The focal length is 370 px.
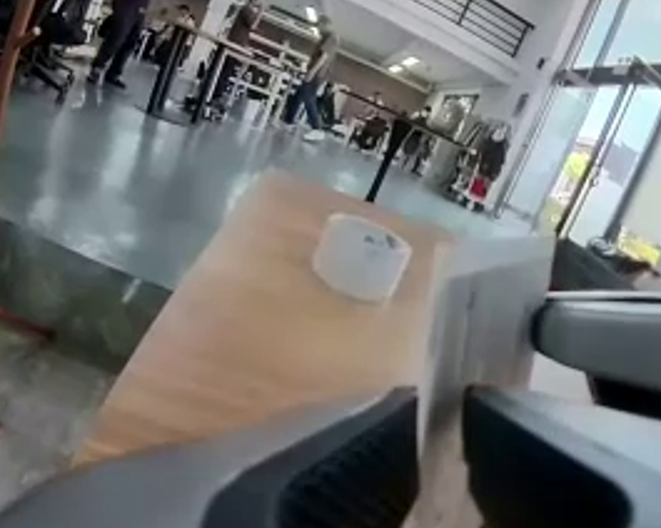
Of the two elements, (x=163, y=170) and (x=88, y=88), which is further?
(x=88, y=88)

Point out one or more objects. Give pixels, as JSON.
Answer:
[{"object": "card holder", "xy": [447, 422]}]

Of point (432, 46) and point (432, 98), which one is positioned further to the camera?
point (432, 98)

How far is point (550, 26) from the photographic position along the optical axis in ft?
15.068

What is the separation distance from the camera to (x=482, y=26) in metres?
5.113

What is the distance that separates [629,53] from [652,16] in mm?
632

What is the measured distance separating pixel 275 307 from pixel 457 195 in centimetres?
513.5

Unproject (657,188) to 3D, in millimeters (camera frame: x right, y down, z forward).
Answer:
(3300, -694, 2863)

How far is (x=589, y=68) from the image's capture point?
12.969 feet

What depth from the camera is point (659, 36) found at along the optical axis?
9.481 feet

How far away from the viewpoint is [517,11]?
4.930 meters

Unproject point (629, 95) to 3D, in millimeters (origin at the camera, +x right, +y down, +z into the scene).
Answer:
(3119, -1751, 2899)

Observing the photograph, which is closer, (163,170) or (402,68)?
(163,170)

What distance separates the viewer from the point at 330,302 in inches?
16.03

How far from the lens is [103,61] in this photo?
118.96 inches

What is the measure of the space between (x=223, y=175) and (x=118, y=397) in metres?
2.299

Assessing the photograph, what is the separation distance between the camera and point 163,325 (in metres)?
0.282

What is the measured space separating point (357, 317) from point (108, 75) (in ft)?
12.887
